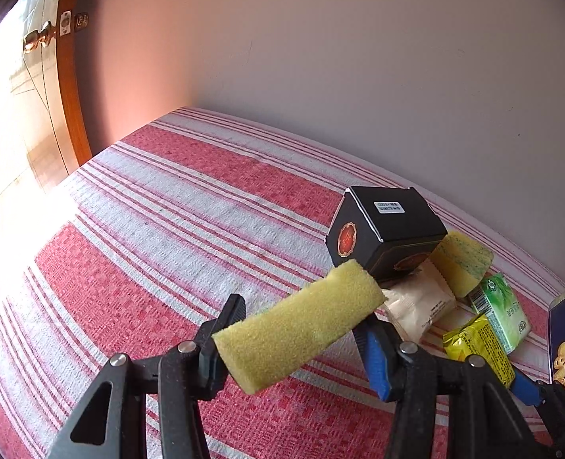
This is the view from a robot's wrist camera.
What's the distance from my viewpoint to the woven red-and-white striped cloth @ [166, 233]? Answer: 179mm
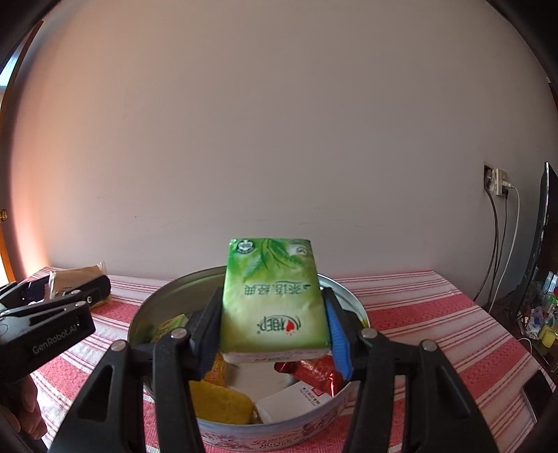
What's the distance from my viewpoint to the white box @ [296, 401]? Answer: 141mm
